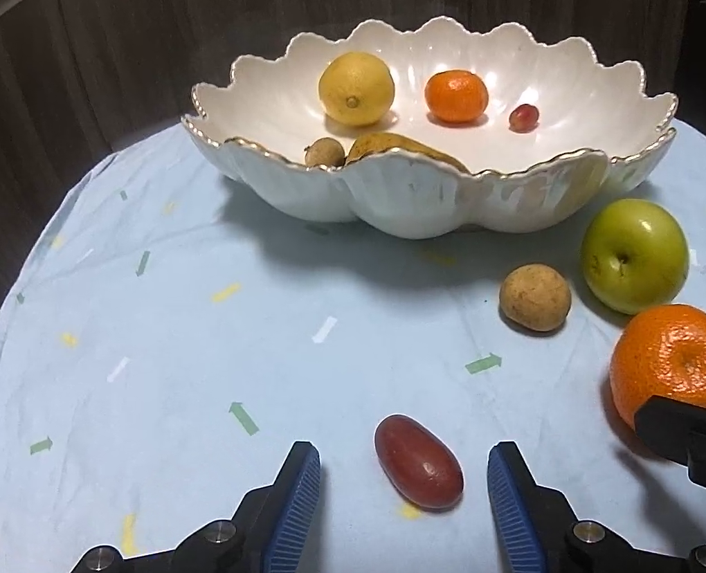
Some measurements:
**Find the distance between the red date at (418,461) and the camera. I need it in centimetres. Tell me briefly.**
Depth: 11.0 centimetres.

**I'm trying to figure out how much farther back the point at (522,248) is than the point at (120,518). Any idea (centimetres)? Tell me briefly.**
I'd say 7.2 centimetres.

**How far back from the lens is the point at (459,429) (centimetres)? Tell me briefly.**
12.9 centimetres.

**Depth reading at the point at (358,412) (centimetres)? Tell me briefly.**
Somewhere near 14.0 centimetres.

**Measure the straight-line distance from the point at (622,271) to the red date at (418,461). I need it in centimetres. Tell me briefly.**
roughly 10.4 centimetres

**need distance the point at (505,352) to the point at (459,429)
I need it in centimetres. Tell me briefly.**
It comes to 3.7 centimetres.

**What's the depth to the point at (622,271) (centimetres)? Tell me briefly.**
Approximately 13.8 centimetres.

